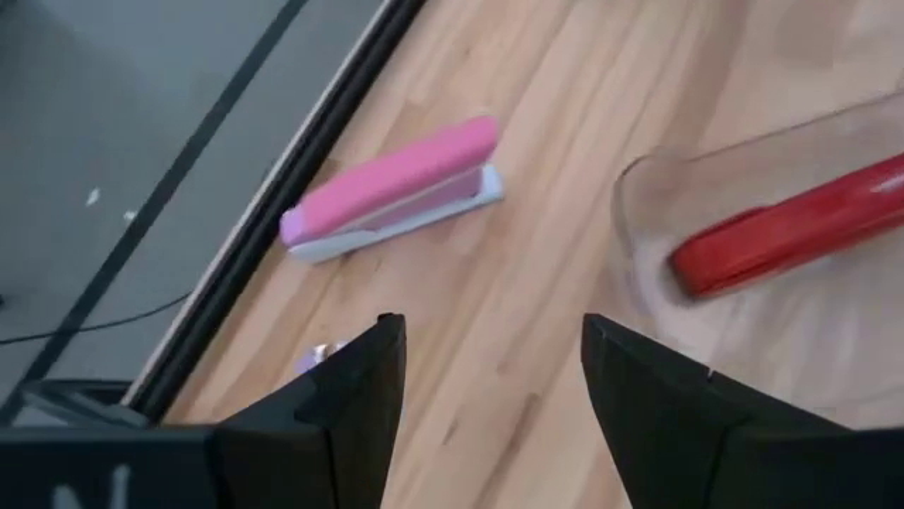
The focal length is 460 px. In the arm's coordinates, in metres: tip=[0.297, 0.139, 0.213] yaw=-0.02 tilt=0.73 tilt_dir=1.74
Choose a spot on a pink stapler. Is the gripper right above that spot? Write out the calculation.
Pink stapler: pixel (391, 187)
Where the gripper would land: (525, 400)
Error right in the image ≈ -0.078 m
Error up in the image ≈ 0.131 m
Image right, in the arm's axes = (cos(yaw), sin(yaw)) = (cos(-0.02), sin(-0.02)) = (1.000, -0.020)
Image up, in the arm's axes = (-sin(yaw), cos(yaw)) = (0.020, 1.000)
Move = error right × image right + error up × image up = -0.078 × (1.000, -0.020) + 0.131 × (0.020, 1.000) = (-0.075, 0.133) m
Target = tip + move = (0.297, 0.139) + (-0.075, 0.133) = (0.222, 0.272) m
Distance to move = √((-0.075)² + 0.133²) = 0.153 m
Lined up (within 0.02 m)? 0.153 ≥ 0.02, so no
